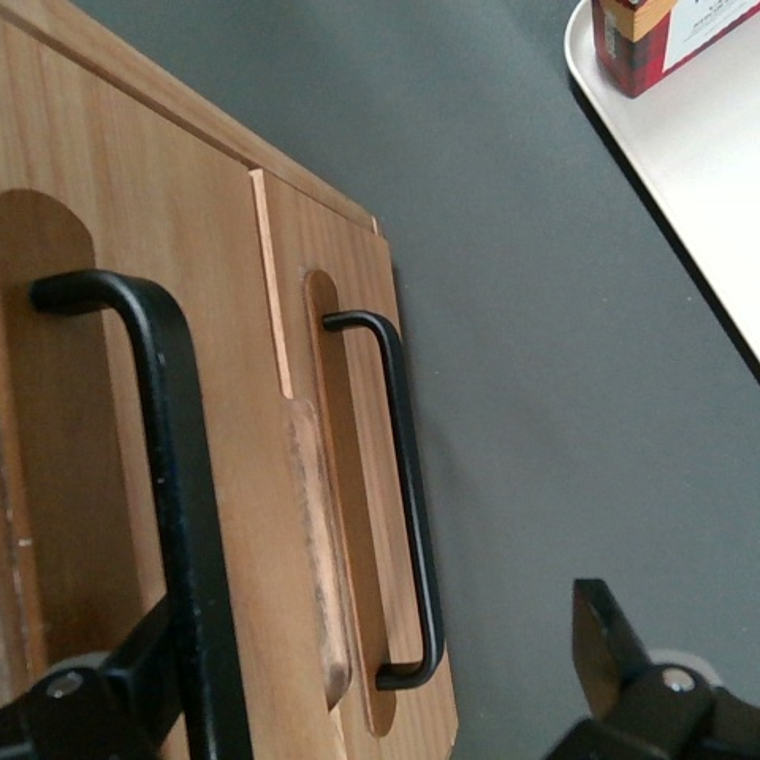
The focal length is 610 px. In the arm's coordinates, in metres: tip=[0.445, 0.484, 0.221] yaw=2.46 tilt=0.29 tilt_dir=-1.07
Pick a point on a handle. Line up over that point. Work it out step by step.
Handle: at (395, 676)
Where the gripper would land: (515, 456)
Offset right in the picture ≈ -0.037 m
Offset up in the picture ≈ -0.079 m
Picture right, in the arm's axes = (cos(yaw), sin(yaw)) = (cos(2.46), sin(2.46)) = (-0.777, 0.630)
Picture up, in the arm's axes = (-sin(yaw), cos(yaw)) = (-0.630, -0.777)
Move = offset right * picture right + offset up * picture up = -0.037 * (-0.777, 0.630) + (-0.079) * (-0.630, -0.777) = (0.079, 0.038) m
Target = tip + move = (0.445, 0.484) + (0.079, 0.038) = (0.524, 0.522) m
Length of the move = sqrt(0.079^2 + 0.038^2) = 0.088 m
Already lined up (within 0.02 m)? 0.088 >= 0.02, so no
